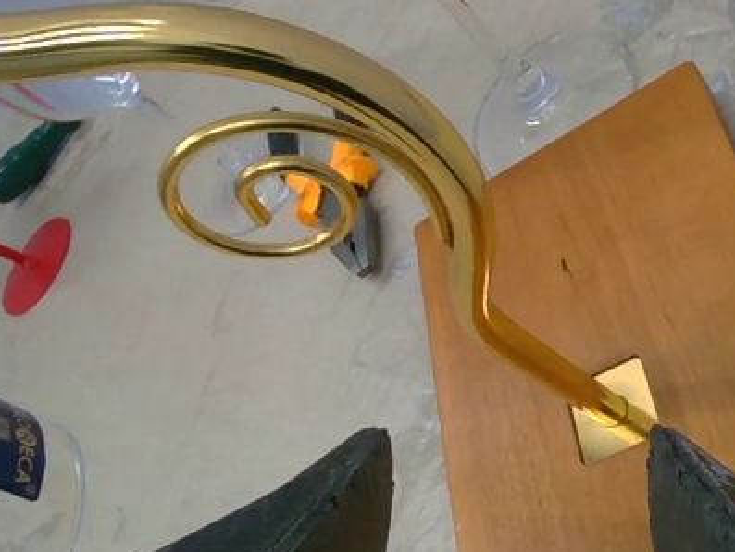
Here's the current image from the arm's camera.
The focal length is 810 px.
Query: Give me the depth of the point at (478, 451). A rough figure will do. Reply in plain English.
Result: The camera is 247 mm from the point at (478, 451).
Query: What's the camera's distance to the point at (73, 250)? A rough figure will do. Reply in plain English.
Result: The depth is 580 mm.
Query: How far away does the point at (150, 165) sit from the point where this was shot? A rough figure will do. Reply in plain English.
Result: Approximately 554 mm.
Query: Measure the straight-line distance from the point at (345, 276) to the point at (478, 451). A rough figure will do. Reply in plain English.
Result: 137 mm
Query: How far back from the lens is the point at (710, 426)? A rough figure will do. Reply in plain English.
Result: Close to 196 mm.
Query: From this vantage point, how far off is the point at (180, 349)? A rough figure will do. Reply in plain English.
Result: About 434 mm.
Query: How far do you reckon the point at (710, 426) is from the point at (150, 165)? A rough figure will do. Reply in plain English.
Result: It's about 436 mm.
